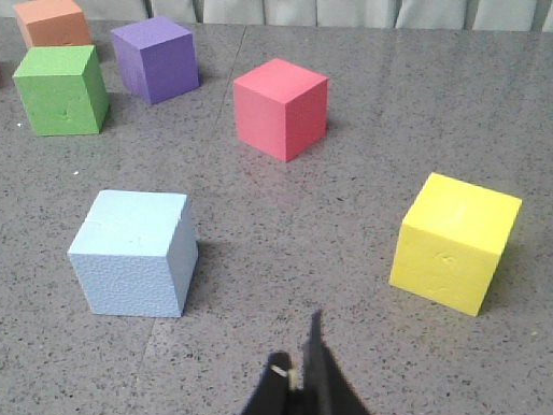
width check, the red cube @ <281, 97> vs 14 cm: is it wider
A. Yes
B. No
B
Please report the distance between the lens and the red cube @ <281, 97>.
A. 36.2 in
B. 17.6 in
B
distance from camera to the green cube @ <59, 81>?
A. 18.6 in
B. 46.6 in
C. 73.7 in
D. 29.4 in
A
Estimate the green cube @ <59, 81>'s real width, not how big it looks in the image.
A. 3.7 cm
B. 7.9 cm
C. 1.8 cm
B
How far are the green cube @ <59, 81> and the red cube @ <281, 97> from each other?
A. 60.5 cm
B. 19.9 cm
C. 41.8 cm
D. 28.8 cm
B
